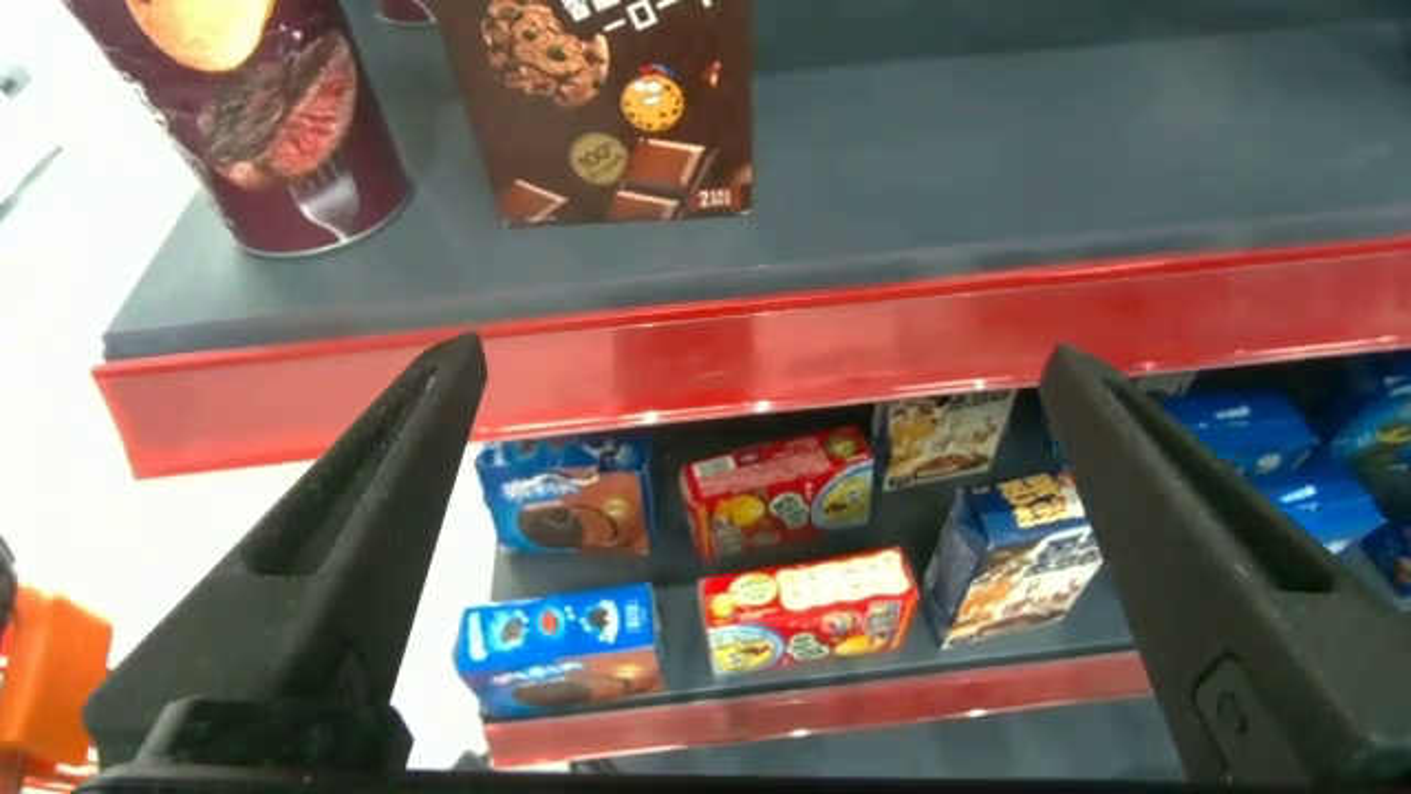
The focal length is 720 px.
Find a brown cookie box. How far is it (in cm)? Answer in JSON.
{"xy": [596, 157], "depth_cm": 23.1}
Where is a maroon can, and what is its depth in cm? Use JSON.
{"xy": [243, 69], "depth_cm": 20.4}
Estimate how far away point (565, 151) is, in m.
0.229
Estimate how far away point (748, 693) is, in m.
0.515
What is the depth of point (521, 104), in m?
0.215
